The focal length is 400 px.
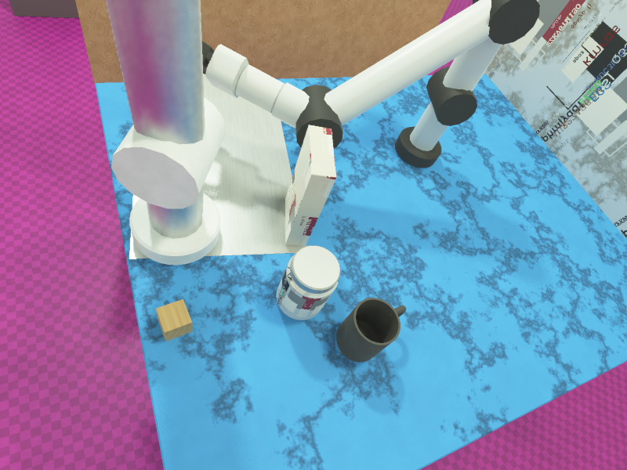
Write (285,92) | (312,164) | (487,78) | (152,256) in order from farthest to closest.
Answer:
(487,78) > (285,92) > (152,256) > (312,164)

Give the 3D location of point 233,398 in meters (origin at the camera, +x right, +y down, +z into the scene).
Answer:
(-0.105, 0.214, 0.519)

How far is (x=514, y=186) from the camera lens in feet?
2.995

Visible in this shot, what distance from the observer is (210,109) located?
1.584 feet

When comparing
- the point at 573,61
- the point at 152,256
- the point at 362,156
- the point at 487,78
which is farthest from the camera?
the point at 487,78

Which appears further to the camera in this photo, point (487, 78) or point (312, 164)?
point (487, 78)

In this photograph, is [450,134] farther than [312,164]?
Yes

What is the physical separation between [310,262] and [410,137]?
455 millimetres

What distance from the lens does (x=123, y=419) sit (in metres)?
1.256

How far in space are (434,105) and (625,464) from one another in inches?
70.17

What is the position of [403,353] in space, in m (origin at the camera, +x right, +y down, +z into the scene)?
(0.139, 0.184, 0.615)

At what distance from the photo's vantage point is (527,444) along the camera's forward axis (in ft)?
5.075

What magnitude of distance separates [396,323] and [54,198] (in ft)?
5.223

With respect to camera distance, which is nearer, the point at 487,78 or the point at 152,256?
the point at 152,256

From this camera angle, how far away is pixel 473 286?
2.373ft

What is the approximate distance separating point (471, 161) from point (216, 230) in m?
0.626

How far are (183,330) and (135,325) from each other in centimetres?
102.0

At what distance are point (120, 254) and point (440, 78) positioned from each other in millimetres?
1328

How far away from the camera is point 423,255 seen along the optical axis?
2.403 ft

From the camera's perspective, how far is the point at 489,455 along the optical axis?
4.877 ft

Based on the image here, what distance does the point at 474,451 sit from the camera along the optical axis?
1.480 m

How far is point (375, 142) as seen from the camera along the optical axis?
873 mm

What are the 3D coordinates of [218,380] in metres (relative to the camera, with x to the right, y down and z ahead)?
(-0.127, 0.193, 0.527)
